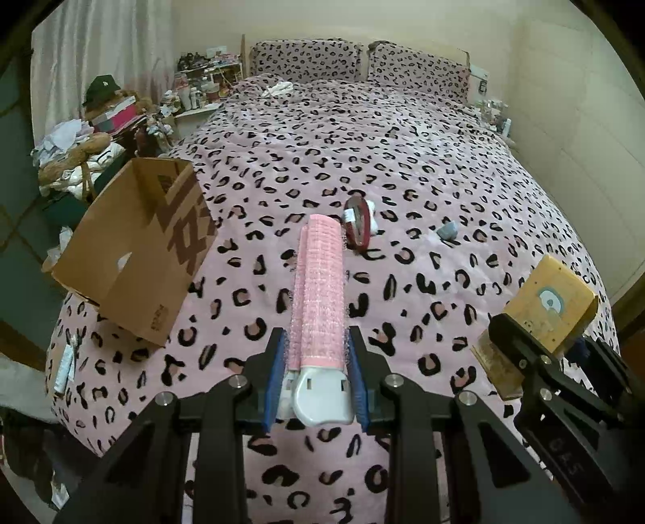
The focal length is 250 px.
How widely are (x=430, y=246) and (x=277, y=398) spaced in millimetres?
395

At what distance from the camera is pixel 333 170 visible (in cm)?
54.3

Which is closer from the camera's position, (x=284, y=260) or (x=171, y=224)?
(x=171, y=224)

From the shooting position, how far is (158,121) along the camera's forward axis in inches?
42.79

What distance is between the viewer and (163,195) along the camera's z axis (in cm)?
36.1

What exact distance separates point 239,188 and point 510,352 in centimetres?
52.9

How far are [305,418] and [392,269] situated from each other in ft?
1.053

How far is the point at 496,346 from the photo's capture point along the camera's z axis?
117 millimetres

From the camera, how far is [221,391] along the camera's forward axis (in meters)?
0.071

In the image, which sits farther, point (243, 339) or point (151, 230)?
point (243, 339)

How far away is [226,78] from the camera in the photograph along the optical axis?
129.6cm

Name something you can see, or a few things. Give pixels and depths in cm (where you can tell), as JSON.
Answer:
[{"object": "open brown cardboard box", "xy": [133, 250]}, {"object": "pink ribbed hair-roller clip", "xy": [320, 290], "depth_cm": 11.3}]

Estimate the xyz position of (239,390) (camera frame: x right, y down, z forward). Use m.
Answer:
(-0.025, 0.040, 0.072)

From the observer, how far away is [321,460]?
0.225 metres

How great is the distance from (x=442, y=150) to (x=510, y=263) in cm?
46.8

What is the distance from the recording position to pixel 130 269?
0.736 ft

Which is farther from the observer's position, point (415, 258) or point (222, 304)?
point (415, 258)

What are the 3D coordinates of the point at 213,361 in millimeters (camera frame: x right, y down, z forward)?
(-140, 125, 303)
